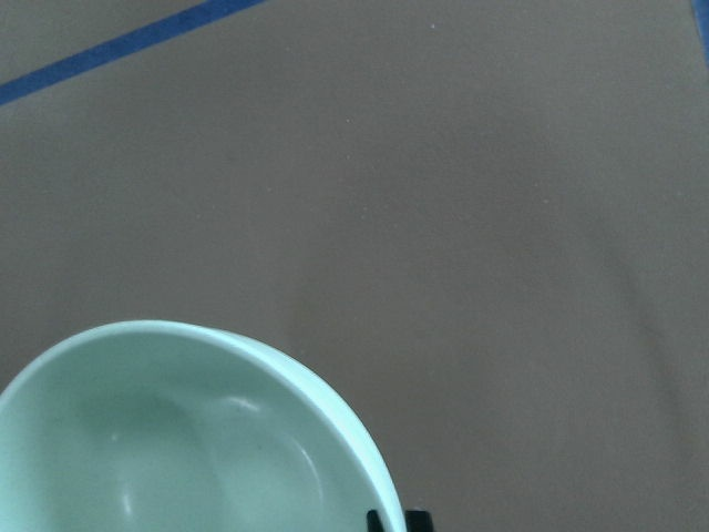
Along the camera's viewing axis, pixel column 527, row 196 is 207 millimetres out.
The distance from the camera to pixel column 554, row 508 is 211 millimetres.
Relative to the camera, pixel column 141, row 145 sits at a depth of 244 millimetres.
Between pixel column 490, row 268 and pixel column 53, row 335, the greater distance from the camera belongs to pixel column 53, row 335.
